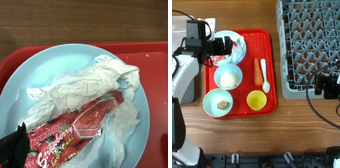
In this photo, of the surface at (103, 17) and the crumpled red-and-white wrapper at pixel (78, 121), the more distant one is the surface at (103, 17).
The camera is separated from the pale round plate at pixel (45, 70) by 8 in.
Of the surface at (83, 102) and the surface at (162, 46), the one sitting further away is the surface at (162, 46).
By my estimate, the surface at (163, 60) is 10 in from the camera.
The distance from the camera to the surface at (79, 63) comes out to 8 in.
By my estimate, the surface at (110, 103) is 7 in from the camera.
